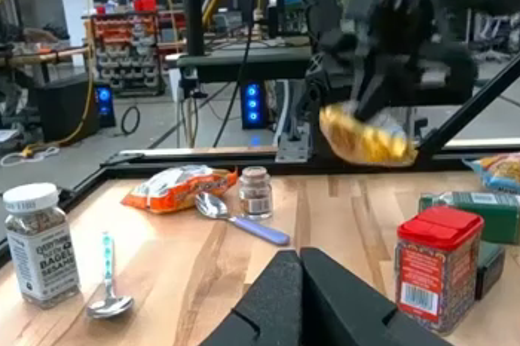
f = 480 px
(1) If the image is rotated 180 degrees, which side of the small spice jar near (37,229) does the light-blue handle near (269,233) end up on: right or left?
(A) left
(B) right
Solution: A
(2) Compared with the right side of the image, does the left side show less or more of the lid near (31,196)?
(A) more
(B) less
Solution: A
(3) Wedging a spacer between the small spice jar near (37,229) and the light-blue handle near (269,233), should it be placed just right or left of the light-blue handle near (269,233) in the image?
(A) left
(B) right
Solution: A
